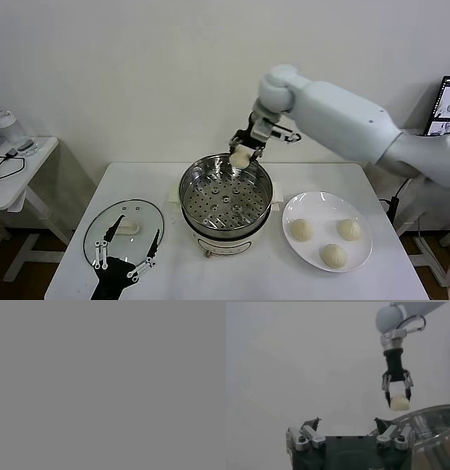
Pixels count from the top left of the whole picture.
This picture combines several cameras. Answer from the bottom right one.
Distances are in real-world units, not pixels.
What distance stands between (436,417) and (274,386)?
0.67 m

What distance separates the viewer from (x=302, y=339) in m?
0.75

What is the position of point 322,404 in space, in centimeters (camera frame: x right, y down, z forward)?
(-7.8, 9.0, 73.3)

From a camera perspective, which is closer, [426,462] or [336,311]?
[426,462]

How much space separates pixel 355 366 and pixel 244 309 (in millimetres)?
601

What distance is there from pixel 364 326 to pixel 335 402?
0.44 m

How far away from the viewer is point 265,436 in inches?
26.89

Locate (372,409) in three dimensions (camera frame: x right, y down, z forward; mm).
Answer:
(176, 119, 760)

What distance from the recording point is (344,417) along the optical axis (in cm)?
73.6

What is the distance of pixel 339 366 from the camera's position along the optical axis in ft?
2.53

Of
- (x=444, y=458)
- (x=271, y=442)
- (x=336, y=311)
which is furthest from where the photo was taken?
(x=336, y=311)

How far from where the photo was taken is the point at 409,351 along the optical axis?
0.87 m

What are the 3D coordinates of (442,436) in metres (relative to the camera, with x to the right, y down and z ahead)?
(0.202, 0.097, 0.283)

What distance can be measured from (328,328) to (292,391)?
368 millimetres

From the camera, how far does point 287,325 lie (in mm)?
741

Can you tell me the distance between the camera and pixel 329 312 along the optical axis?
78.2 centimetres

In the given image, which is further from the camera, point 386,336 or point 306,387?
point 306,387

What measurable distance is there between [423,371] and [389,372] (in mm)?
506

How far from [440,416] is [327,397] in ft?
1.54

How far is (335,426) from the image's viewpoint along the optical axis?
2.372 feet

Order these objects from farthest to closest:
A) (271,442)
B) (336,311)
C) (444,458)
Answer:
(336,311) > (271,442) > (444,458)

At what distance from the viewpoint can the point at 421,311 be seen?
0.42 metres

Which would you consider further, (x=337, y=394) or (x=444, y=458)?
(x=337, y=394)
